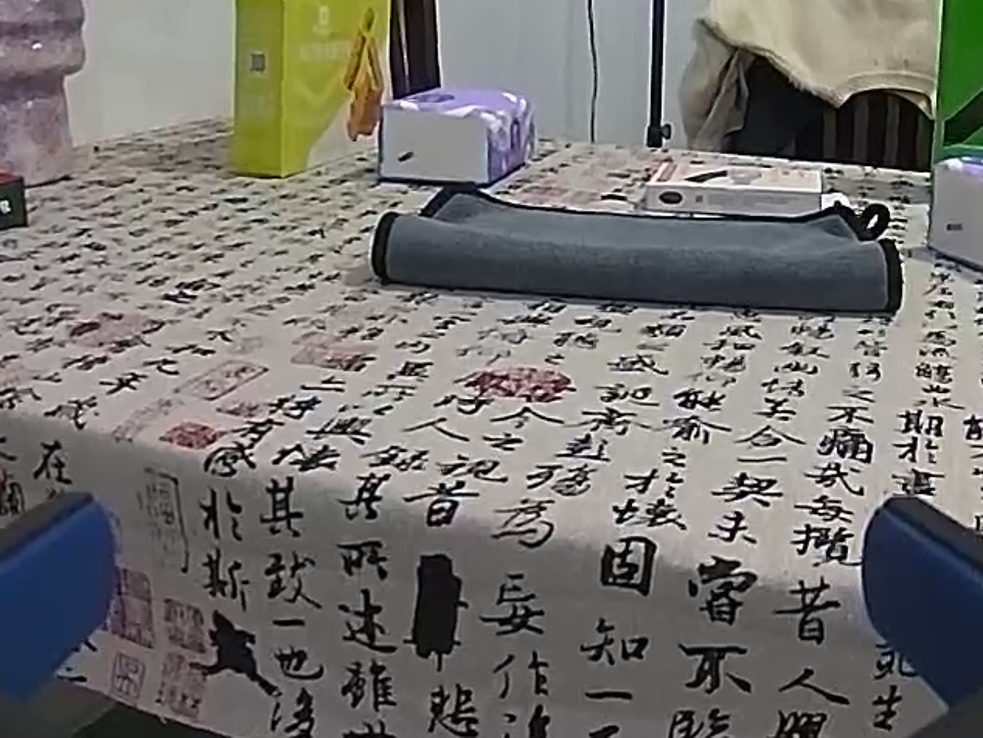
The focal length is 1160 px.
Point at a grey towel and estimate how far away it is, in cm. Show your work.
Location: (468, 236)
Opposite edges: (373, 239), (899, 263)
Apparent size = sqrt((899 - 373)**2 + (263 - 239)**2) = 527 px
Actual size ~ 29.6 cm
Distance = focal length * actual size / apparent size = 1160 * 29.6 / 527 = 65.2 cm
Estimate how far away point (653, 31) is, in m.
2.279
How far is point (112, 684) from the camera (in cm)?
45.8
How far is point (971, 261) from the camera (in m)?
0.713
